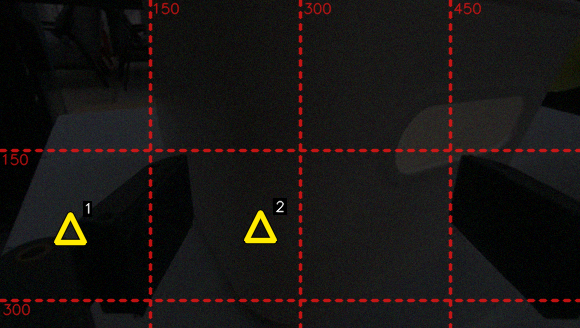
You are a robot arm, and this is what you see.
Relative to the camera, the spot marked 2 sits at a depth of 12.1 cm.
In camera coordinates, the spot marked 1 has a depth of 21.4 cm.
